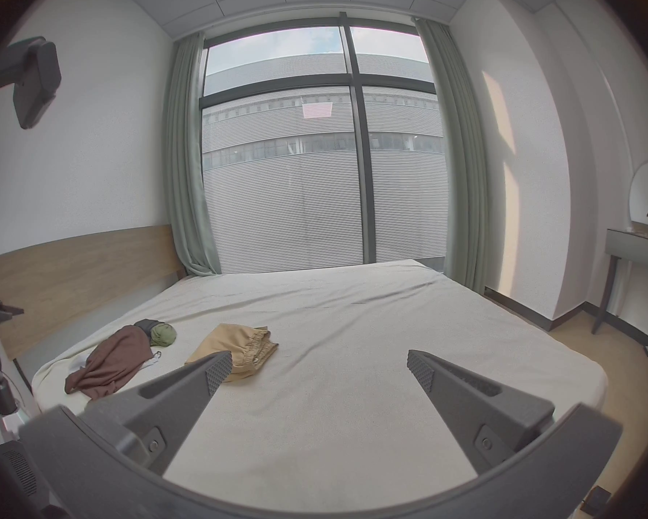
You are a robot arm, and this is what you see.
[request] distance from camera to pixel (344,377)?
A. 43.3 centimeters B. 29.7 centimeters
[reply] A
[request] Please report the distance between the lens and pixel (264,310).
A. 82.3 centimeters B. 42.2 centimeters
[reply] A
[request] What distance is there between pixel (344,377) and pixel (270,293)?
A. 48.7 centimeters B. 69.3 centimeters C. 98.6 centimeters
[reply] B
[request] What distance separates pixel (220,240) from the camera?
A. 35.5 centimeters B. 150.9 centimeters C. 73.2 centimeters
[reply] B
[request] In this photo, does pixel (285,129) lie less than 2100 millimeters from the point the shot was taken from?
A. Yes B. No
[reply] A
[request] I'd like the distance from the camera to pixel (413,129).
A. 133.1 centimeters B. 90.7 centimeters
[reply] A
